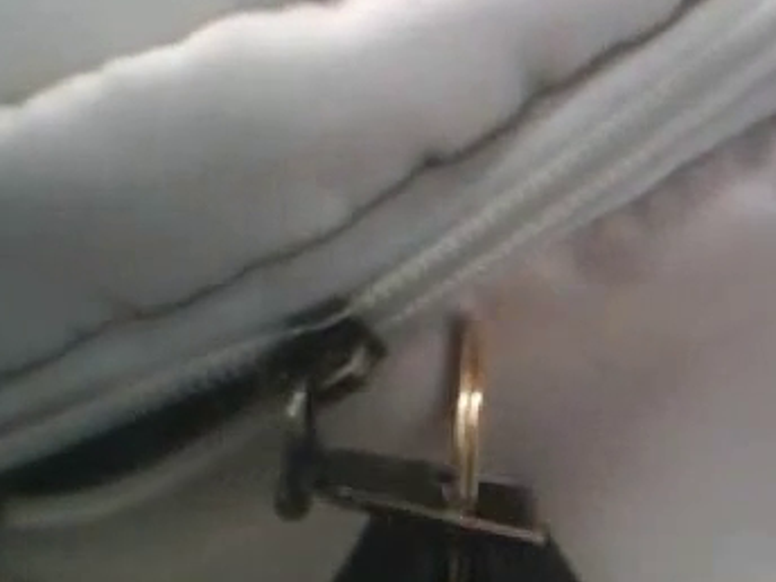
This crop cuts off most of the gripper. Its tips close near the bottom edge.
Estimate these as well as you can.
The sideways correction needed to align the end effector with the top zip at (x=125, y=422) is 3.8 centimetres to the left.
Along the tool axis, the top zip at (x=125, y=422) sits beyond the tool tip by 1.6 centimetres.
